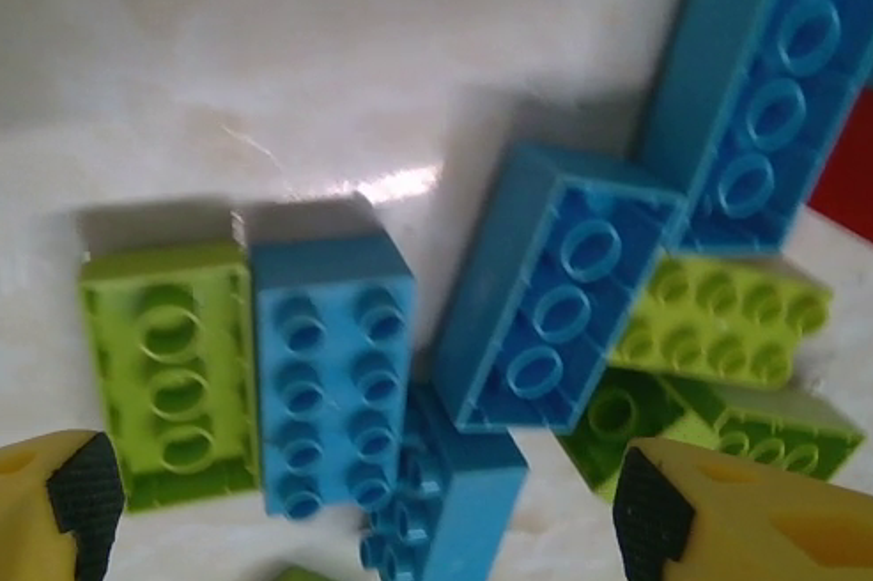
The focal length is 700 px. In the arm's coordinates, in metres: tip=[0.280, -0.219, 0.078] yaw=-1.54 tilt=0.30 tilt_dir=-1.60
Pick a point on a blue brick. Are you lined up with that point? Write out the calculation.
Blue brick: pixel (328, 378)
Where the gripper would land: (294, 286)
Error right in the picture ≈ 0.006 m
Error up in the picture ≈ -0.023 m
Picture right, in the arm's axes = (cos(yaw), sin(yaw)) = (cos(-1.54), sin(-1.54)) = (0.031, -1.000)
Picture up, in the arm's axes = (-sin(yaw), cos(yaw)) = (1.000, 0.031)
Move = error right · picture right + error up · picture up = 0.006 · (0.031, -1.000) + (-0.023) · (1.000, 0.031) = (-0.023, -0.007) m
Goal = tip + move = (0.280, -0.219) + (-0.023, -0.007) = (0.257, -0.226) m
Length of the move = √((-0.023)² + (-0.007)²) = 0.024 m
Lined up (within 0.02 m)? 0.024 ≥ 0.02, so no
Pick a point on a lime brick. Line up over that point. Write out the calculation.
Lime brick: pixel (169, 369)
Where the gripper would land: (294, 286)
Error right in the picture ≈ -0.025 m
Error up in the picture ≈ -0.020 m
Picture right, in the arm's axes = (cos(yaw), sin(yaw)) = (cos(-1.54), sin(-1.54)) = (0.031, -1.000)
Picture up, in the arm's axes = (-sin(yaw), cos(yaw)) = (1.000, 0.031)
Move = error right · picture right + error up · picture up = -0.025 · (0.031, -1.000) + (-0.020) · (1.000, 0.031) = (-0.021, 0.024) m
Goal = tip + move = (0.280, -0.219) + (-0.021, 0.024) = (0.259, -0.195) m
Length of the move = √((-0.021)² + 0.024²) = 0.032 m
Lined up to begin with (within 0.02 m)? 0.032 ≥ 0.02, so no
